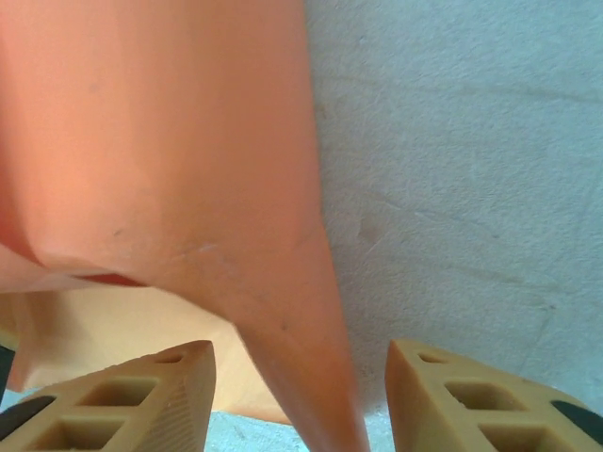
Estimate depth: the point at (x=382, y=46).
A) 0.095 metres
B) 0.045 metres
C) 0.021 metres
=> A) 0.095 metres
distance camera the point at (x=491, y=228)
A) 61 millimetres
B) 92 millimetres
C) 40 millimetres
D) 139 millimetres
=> B) 92 millimetres
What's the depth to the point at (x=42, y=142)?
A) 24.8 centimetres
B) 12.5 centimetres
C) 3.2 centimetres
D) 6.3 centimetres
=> B) 12.5 centimetres
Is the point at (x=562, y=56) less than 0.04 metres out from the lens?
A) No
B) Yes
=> A) No
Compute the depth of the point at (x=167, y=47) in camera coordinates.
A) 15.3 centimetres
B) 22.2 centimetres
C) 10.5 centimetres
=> C) 10.5 centimetres
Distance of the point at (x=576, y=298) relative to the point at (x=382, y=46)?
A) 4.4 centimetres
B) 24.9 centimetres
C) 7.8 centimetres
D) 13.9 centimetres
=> C) 7.8 centimetres
